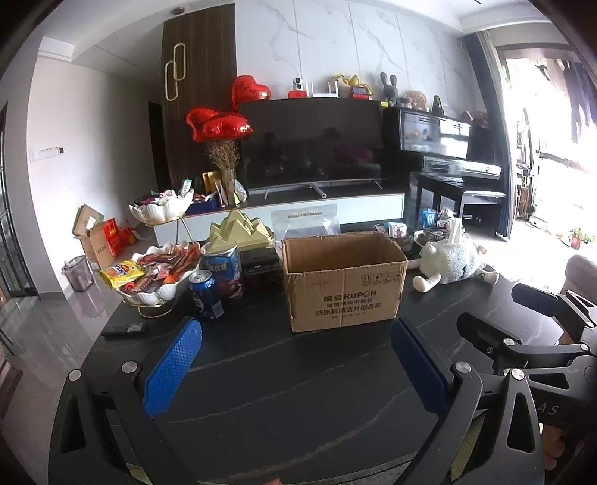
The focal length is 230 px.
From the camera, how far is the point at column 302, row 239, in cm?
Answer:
approx. 53.1 cm
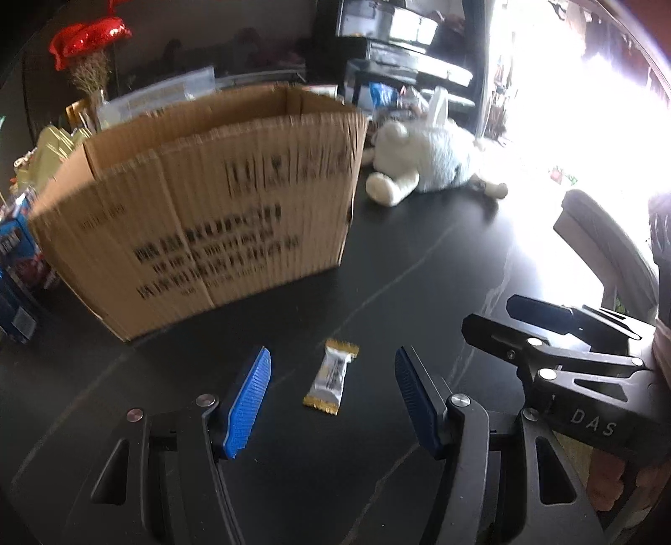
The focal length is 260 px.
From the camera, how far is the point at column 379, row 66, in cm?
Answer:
approx. 114.8 cm
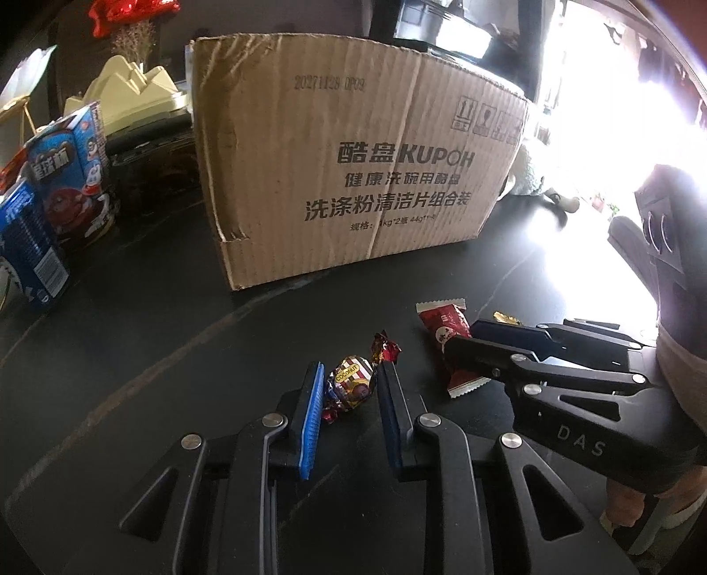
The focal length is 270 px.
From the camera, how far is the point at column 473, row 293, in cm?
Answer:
approx. 21.1 cm
